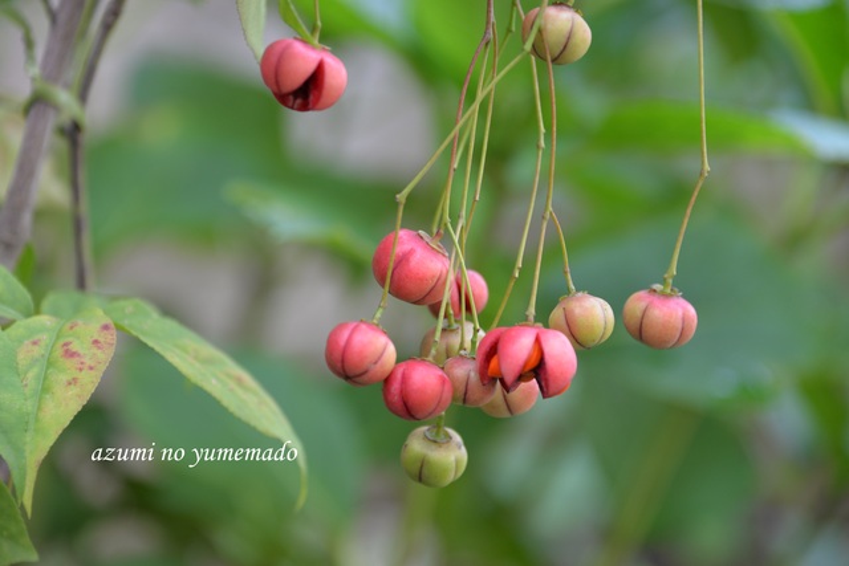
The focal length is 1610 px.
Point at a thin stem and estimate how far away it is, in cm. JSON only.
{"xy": [547, 195], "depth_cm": 23.2}
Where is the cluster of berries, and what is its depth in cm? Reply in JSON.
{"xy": [474, 351], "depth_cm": 23.9}
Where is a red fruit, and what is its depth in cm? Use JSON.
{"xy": [527, 358], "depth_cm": 22.1}
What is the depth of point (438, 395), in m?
0.23
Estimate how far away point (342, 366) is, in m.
0.23
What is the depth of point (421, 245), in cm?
23.4
